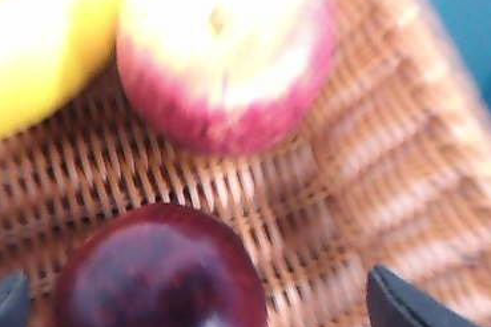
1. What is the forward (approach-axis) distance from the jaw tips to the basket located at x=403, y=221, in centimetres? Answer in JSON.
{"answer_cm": 7.1}
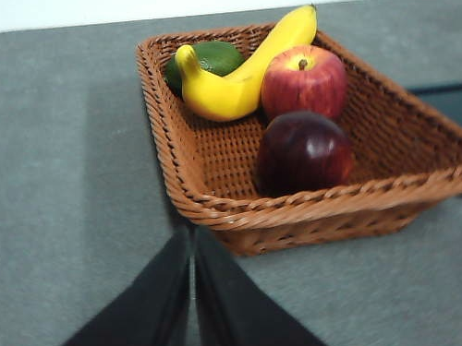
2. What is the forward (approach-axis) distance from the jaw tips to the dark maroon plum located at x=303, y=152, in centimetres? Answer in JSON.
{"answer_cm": 13.7}
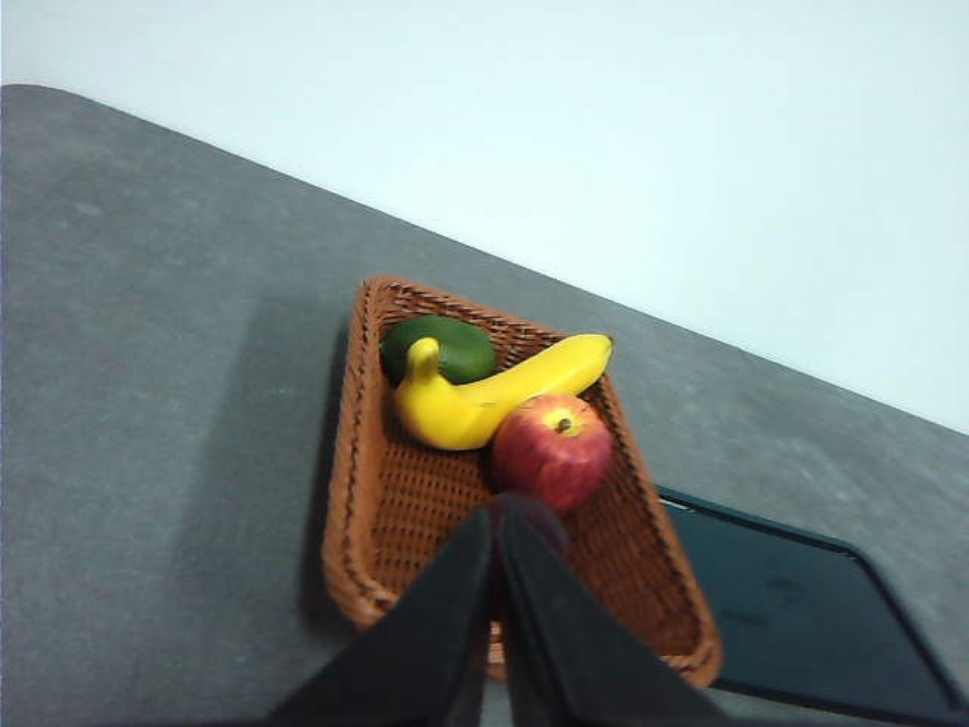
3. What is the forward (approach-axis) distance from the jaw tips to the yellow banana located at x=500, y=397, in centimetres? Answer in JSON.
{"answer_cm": 29.9}
